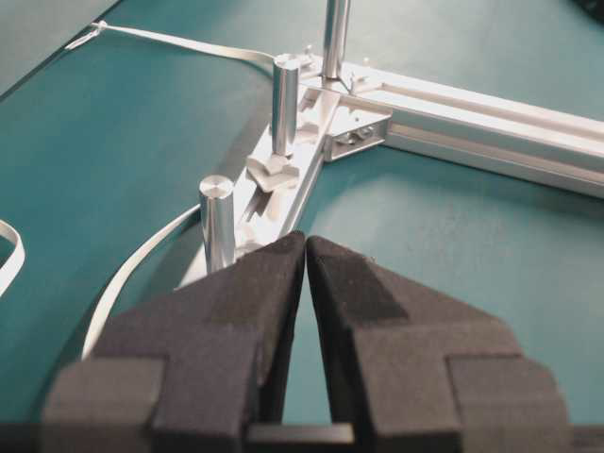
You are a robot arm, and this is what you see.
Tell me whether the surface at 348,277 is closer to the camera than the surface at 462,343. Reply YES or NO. NO
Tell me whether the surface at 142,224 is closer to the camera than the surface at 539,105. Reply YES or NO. YES
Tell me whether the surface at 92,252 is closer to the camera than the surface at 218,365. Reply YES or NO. NO
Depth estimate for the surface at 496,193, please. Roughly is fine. Around 13 inches
